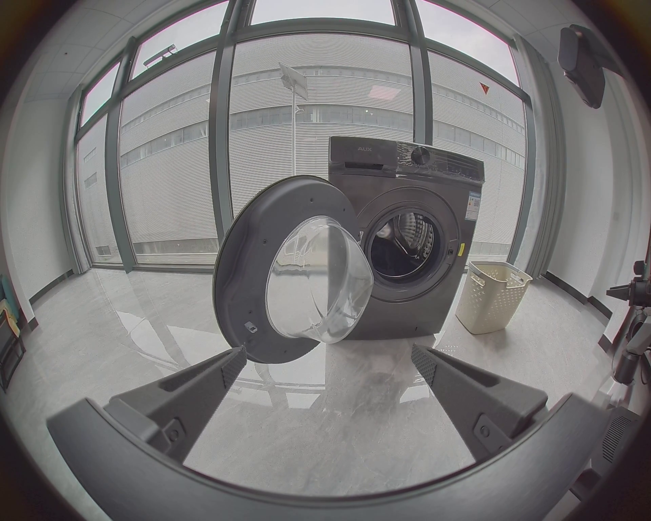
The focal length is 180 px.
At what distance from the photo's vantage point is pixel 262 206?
25.5cm

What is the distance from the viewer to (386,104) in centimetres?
97.1

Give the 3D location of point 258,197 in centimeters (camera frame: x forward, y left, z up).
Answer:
(26.1, 10.5, 10.0)

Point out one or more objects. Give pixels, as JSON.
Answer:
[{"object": "basket", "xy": [492, 296]}, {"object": "machine", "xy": [407, 237]}]

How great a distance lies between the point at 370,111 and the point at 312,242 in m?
1.26

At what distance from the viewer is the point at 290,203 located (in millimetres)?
290

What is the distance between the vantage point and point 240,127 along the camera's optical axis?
103.2 cm

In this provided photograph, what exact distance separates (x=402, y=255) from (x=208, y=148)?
153.4 cm

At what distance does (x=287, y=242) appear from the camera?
305mm

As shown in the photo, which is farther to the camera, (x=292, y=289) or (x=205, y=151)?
(x=205, y=151)

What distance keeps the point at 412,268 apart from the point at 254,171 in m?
1.23

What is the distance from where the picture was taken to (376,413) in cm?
46.6

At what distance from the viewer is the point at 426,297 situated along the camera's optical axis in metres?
0.68

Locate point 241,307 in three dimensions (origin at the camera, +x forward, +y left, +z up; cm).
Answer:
(26.1, 13.4, -7.6)

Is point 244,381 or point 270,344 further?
point 244,381

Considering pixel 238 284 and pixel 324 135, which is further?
pixel 324 135

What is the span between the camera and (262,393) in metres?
0.53

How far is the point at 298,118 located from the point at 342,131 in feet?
1.06
